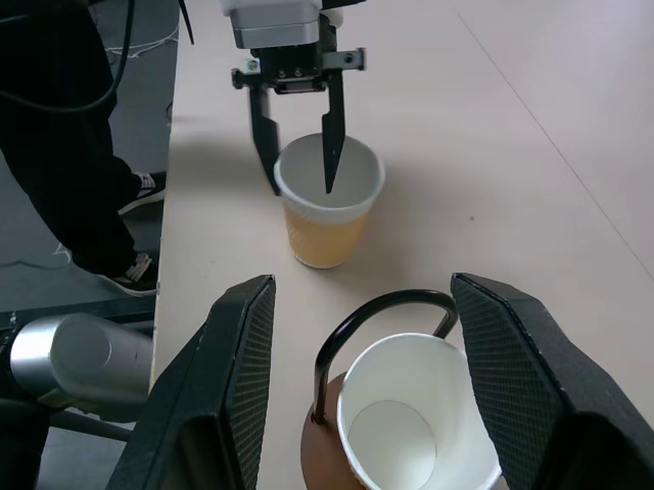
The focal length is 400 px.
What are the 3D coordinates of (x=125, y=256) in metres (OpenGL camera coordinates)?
(-0.539, -0.032, -1.098)

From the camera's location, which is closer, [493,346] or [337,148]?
[493,346]

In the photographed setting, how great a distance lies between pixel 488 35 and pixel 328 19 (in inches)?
15.86

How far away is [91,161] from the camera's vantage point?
0.864 m

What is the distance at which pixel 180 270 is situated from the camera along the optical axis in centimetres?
31.8

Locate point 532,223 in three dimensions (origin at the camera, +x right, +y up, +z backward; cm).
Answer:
(18.6, 2.0, -35.5)

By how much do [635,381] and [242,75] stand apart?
0.335 meters

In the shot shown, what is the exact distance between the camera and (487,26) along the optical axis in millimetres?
559

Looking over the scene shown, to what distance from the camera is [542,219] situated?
35.8 cm

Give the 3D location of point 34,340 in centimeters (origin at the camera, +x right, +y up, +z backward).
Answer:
(-26.7, -8.8, -36.9)

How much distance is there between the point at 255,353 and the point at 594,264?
35.0cm

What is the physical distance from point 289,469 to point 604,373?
0.707 feet

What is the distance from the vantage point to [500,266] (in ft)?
1.069

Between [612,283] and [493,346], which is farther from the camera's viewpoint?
[612,283]

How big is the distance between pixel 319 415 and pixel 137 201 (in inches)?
49.34

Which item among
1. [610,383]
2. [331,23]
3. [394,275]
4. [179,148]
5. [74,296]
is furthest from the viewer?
[74,296]

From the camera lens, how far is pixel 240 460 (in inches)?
2.54

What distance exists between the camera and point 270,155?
275mm

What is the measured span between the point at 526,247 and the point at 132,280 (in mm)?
1051

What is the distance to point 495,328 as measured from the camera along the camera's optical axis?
0.079 meters

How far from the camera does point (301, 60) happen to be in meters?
0.234

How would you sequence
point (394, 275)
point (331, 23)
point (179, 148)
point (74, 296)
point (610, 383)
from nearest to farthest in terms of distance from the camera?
point (610, 383)
point (331, 23)
point (394, 275)
point (179, 148)
point (74, 296)

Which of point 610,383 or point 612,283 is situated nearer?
point 610,383
